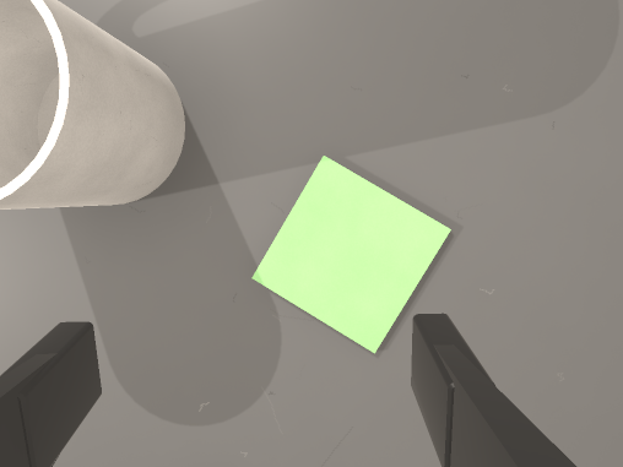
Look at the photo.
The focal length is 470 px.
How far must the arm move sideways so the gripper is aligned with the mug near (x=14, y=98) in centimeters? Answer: 12.1 cm to the left.
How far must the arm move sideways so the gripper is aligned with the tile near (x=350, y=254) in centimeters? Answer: 3.3 cm to the right.
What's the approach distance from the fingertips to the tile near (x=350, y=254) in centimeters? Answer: 11.2 cm.
